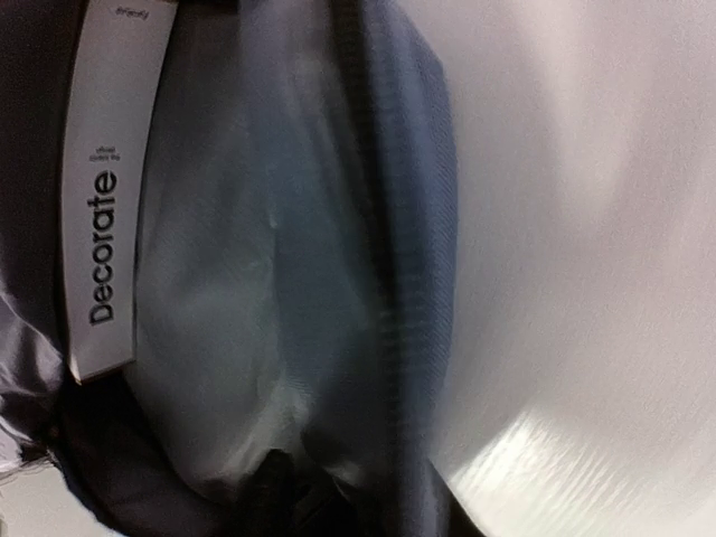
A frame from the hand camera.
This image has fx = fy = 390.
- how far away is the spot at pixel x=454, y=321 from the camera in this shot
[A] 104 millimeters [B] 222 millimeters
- A
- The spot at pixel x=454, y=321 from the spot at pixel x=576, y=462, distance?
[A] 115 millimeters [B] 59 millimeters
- B
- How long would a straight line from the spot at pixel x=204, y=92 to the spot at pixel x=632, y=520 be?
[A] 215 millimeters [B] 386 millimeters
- A
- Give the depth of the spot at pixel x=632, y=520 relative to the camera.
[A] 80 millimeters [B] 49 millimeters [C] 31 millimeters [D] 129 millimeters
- A
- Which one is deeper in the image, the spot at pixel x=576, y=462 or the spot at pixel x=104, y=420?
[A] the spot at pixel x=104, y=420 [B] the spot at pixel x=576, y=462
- A
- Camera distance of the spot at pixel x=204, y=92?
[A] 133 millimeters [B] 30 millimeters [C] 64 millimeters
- A
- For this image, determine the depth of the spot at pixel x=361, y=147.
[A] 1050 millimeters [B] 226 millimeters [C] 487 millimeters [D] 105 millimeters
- D
